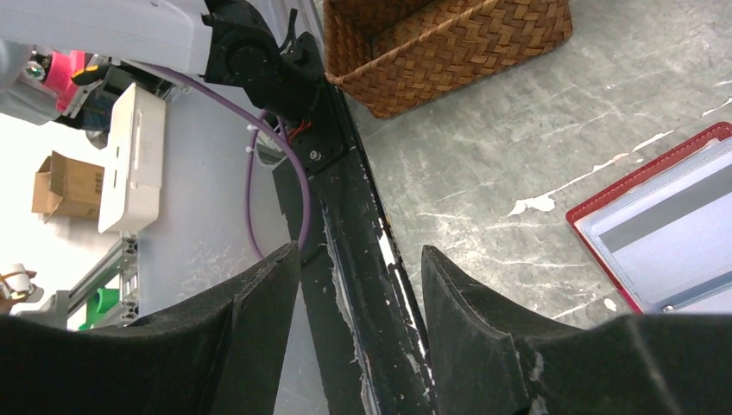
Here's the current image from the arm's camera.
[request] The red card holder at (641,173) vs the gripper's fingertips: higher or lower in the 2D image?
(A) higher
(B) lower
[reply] (A) higher
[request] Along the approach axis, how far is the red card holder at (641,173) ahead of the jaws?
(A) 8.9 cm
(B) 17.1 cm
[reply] (A) 8.9 cm
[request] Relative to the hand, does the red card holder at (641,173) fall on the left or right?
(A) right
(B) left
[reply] (A) right
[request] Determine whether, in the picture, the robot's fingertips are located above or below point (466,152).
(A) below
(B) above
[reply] (A) below
